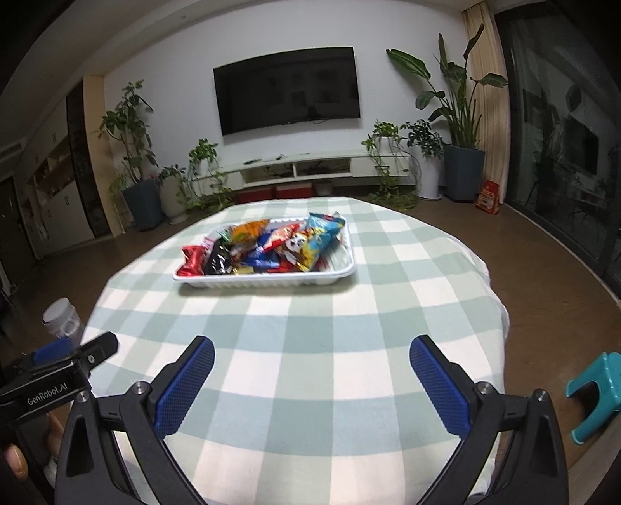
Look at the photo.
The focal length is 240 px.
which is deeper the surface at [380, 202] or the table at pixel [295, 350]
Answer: the surface at [380, 202]
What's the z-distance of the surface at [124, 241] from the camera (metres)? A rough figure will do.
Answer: 2.12 m
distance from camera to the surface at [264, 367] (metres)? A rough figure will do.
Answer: 0.22 m
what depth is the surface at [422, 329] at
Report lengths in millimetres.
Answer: 235 mm
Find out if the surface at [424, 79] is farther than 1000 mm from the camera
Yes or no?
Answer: yes
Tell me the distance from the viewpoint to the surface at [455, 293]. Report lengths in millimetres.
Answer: 271 mm
